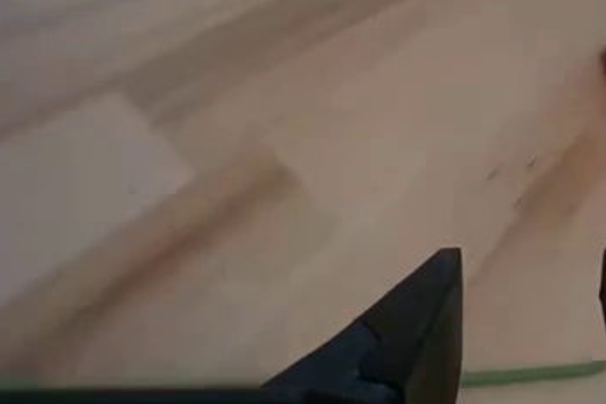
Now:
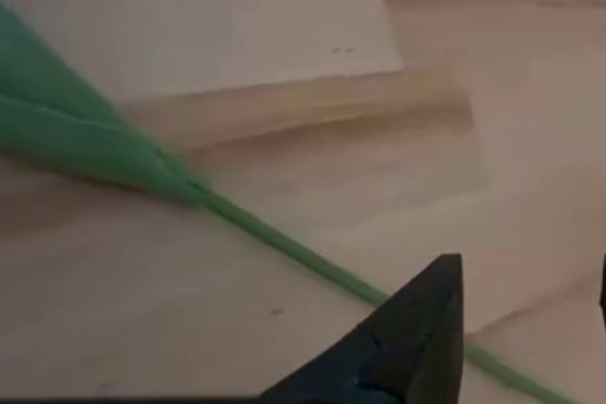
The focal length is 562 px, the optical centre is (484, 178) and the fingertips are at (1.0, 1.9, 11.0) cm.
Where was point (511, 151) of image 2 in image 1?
[351, 185]
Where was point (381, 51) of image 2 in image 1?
[170, 171]
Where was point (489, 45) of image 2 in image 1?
[279, 107]
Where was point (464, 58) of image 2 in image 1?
[260, 132]
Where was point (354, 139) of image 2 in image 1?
[181, 266]
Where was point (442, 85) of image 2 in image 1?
[247, 168]
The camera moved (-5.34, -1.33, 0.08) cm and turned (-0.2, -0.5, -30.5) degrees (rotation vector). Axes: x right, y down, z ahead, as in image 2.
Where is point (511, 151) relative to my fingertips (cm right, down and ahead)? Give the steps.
In image 1: (351, 185)
Lens distortion: small
Corrected for the turn = (351, 185) rotated by (0.2, 0.5, 30.5) degrees = (371, 116)
Shift in x = 371 − 511 = -140 px
Pixels from centre = 371 − 484 = -113 px
Depth = (focal length × move right − pixels from centre × move ahead) / shift = (562 × (-5.34) − (-113) × 0.08) / (-140) = (-3001.08 − (-9.04)) / (-140) = -2992.04 / (-140) = 21.4 cm
Right of the camera = (x − centre x) × depth / focal length = (511 − 484) × 21.4 / 562 = 1.0 cm
Down from the camera = (y − centre y) × depth / focal length = (151 − 178) × 21.4 / 562 = -1.0 cm
Offset = (right, down, depth) − fingertips = (1.0, -1.0, 21.4) − (1.0, 1.9, 11.0) = (0.0, -2.9, 10.4) cm
Is that point where the fingertips would close? no
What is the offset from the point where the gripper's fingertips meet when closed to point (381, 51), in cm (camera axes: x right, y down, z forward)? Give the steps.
In image 1: (170, 171)
Lens distortion: small
Corrected for the turn = (170, 171) rotated by (0.2, 0.5, 30.5) degrees = (223, 13)
Shift in x = 223 − 381 = -158 px
Pixels from centre = 223 − 484 = -261 px
Depth = (focal length × move right − pixels from centre × move ahead) / shift = (562 × (-5.34) − (-261) × 0.08) / (-158) = (-3001.08 − (-20.88)) / (-158) = -2980.2 / (-158) = 18.9 cm
Right of the camera = (x − centre x) × depth / focal length = (381 − 484) × 18.9 / 562 = -3.5 cm
Down from the camera = (y − centre y) × depth / focal length = (51 − 178) × 18.9 / 562 = -4.3 cm
Offset = (right, down, depth) − fingertips = (-3.5, -4.3, 18.9) − (1.0, 1.9, 11.0) = (-4.5, -6.2, 7.9) cm
Is that point where the fingertips would close? no
